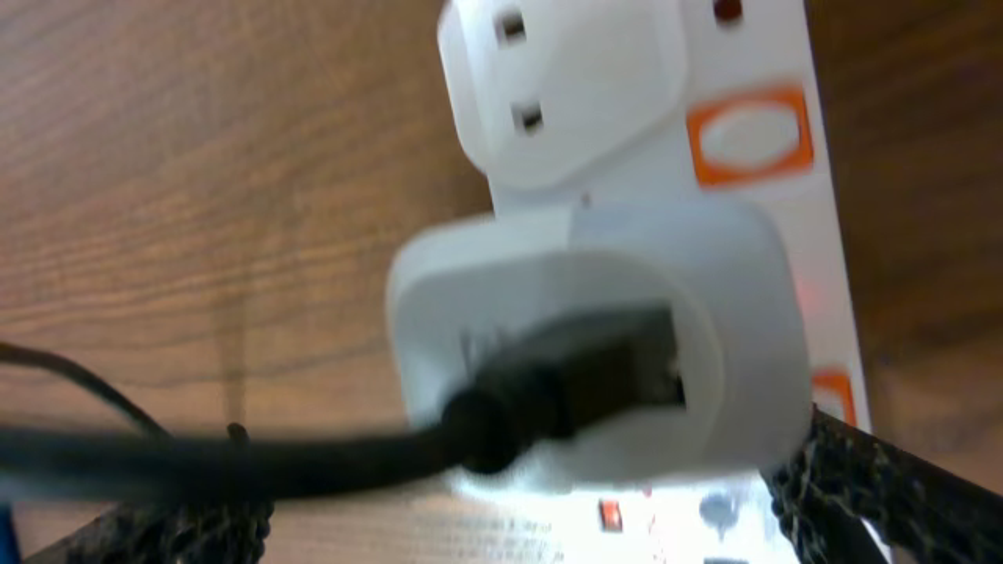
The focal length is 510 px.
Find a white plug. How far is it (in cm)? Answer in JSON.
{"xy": [566, 68], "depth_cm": 10.1}
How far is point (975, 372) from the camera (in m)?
0.11
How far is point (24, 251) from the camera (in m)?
0.24
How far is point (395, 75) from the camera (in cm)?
15.1
